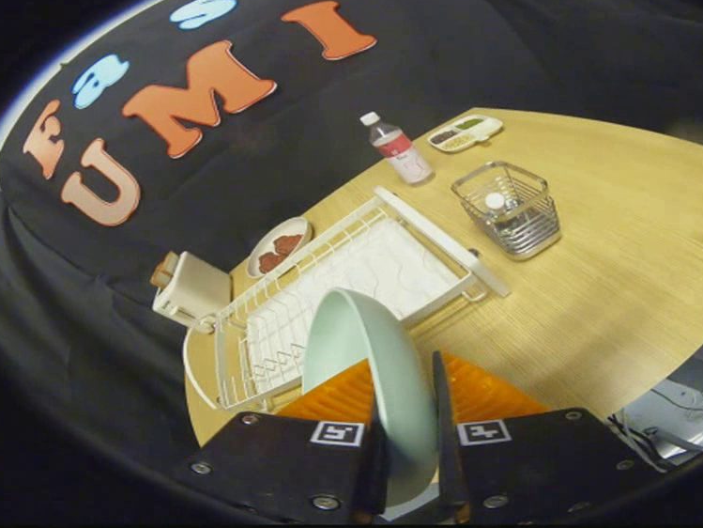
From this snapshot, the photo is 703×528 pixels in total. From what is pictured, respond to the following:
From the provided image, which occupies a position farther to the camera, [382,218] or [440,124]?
[440,124]

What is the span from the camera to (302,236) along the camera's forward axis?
0.622 metres

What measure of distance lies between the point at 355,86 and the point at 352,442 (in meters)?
0.838

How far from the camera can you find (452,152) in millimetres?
554

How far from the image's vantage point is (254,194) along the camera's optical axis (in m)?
0.788

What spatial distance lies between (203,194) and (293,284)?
0.448m

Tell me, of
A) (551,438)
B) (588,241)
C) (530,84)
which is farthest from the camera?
(530,84)

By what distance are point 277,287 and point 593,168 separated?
592 millimetres

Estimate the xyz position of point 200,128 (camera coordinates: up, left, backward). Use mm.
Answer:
(381, 409, -630)

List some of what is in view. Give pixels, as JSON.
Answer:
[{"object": "wire basket", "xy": [510, 209]}, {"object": "plate", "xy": [400, 382]}, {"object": "rack", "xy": [319, 285]}]

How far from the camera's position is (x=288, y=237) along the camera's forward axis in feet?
2.264

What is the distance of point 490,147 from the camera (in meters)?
0.473

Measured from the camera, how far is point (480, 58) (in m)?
0.637

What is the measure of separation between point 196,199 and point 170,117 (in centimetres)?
27.6

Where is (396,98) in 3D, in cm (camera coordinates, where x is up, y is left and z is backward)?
(52.4, -10.7, -71.2)

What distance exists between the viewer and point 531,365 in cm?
21.8

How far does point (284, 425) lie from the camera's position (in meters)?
0.077

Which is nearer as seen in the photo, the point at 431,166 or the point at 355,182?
the point at 431,166
